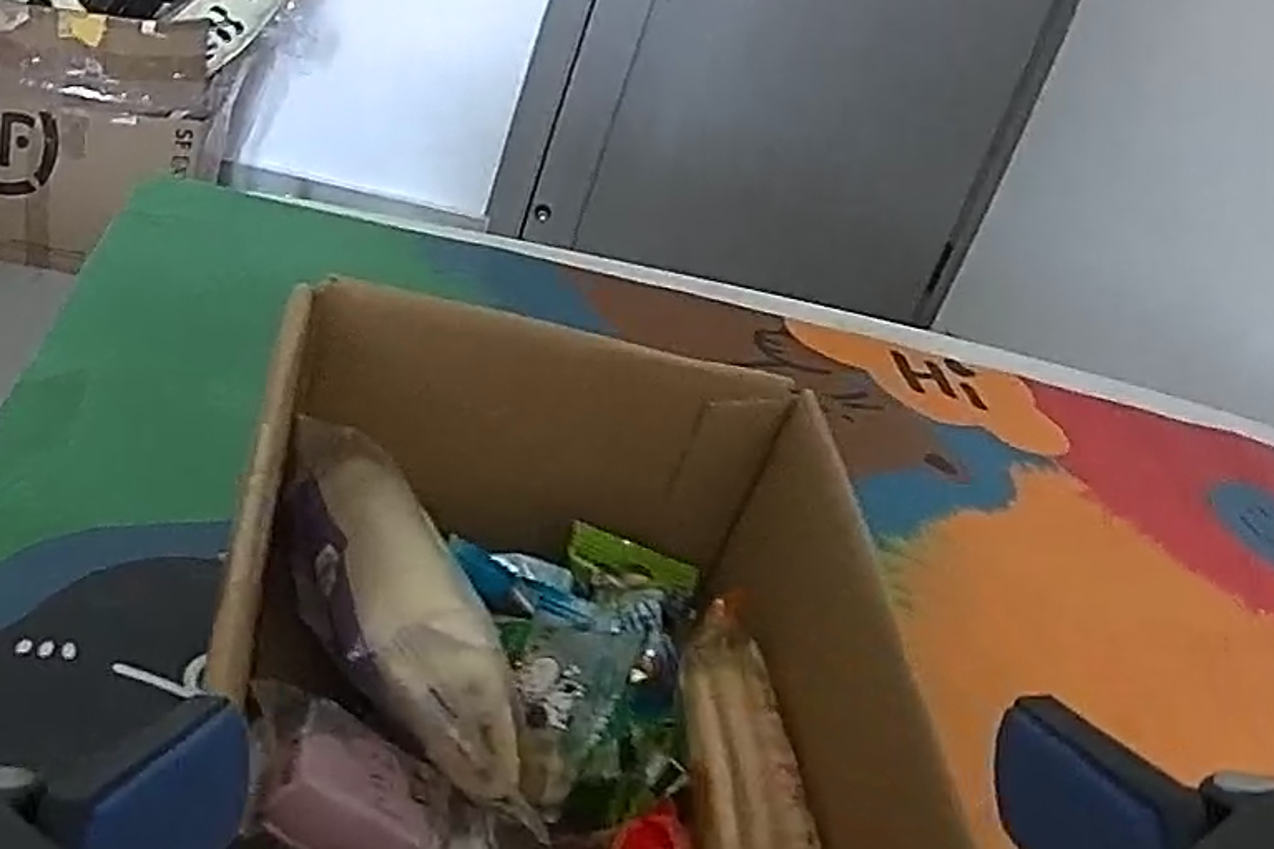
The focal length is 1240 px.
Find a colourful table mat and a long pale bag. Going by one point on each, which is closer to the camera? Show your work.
Colourful table mat: pixel (1138, 605), depth ~ 52.9 cm
Long pale bag: pixel (416, 622), depth ~ 27.4 cm
Comparison: 27.4 < 52.9
Closer: long pale bag
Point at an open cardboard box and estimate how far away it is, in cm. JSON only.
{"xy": [856, 638], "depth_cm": 30.4}
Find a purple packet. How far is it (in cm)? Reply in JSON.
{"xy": [357, 804], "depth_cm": 24.2}
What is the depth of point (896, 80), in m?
2.052
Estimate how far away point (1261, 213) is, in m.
1.442
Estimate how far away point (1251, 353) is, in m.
1.424
